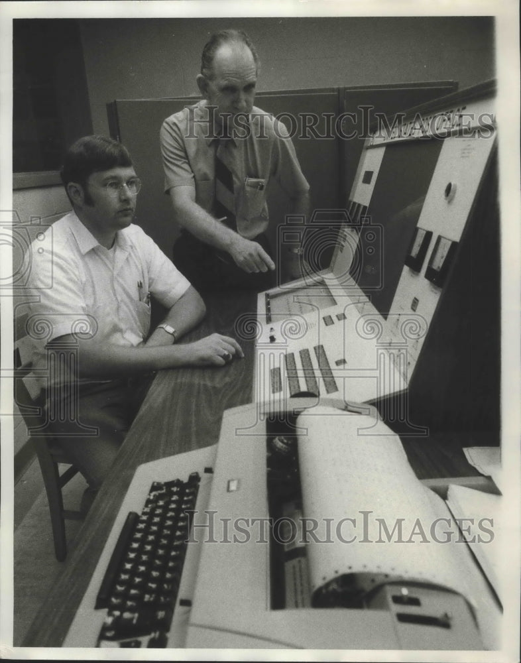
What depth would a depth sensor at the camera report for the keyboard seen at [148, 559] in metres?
0.814 meters
